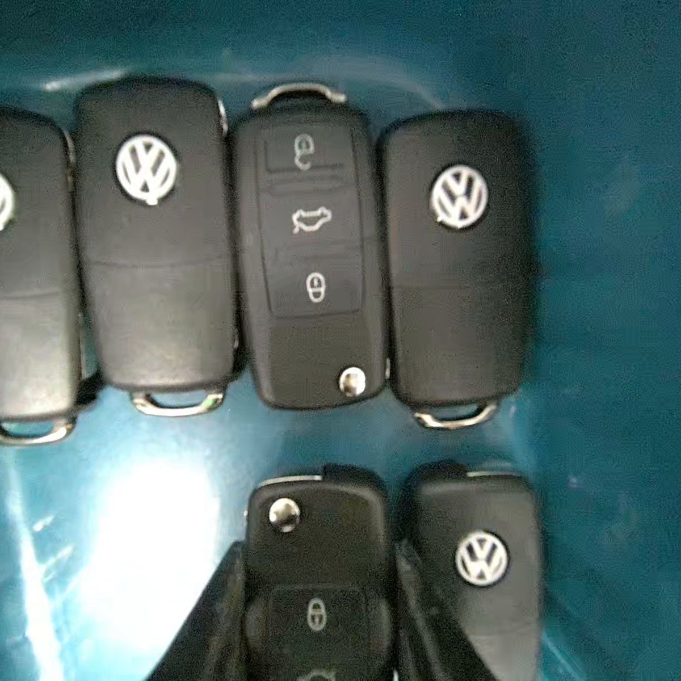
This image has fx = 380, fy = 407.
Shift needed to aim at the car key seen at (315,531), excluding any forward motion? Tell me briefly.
Approximately 0.4 cm to the left and 2.1 cm up.
